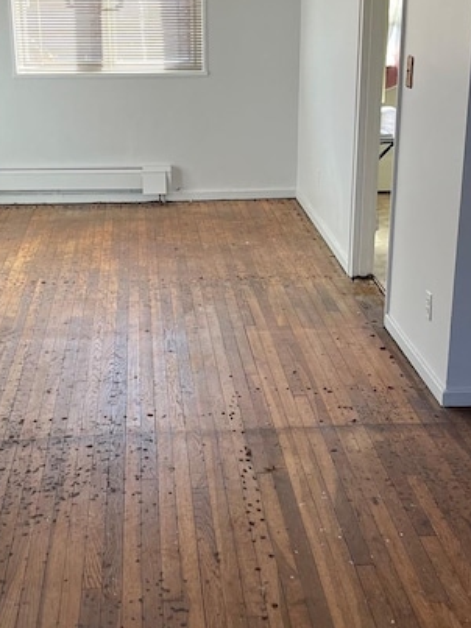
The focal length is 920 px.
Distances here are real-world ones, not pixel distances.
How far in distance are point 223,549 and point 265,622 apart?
1.18ft

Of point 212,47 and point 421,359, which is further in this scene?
point 212,47

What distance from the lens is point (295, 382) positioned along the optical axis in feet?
13.1

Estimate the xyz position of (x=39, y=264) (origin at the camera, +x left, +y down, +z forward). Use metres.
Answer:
(1.19, -0.30, 5.55)

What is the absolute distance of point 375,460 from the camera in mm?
3379

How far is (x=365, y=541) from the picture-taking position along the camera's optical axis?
2.91 meters

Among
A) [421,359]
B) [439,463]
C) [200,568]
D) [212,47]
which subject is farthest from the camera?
[212,47]

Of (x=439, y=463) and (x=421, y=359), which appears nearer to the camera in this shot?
(x=439, y=463)

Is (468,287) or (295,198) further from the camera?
(295,198)

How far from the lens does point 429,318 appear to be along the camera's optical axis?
3944 mm

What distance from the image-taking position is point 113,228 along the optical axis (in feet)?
20.7

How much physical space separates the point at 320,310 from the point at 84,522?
2.19m

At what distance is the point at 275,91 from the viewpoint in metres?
6.86

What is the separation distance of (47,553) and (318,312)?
236cm

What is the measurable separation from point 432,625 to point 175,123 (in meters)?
5.01

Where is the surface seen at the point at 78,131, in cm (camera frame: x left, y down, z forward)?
(118, -137, 684)

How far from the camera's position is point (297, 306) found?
4907 millimetres

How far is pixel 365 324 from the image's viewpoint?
15.3ft

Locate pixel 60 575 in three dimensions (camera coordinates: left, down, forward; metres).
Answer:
(0.53, 0.79, 2.74)

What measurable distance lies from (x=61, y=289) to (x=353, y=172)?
177 centimetres

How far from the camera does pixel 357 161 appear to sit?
5188 mm

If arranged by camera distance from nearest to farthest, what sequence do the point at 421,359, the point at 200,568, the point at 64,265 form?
the point at 200,568 < the point at 421,359 < the point at 64,265

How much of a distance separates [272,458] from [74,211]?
3.84 metres
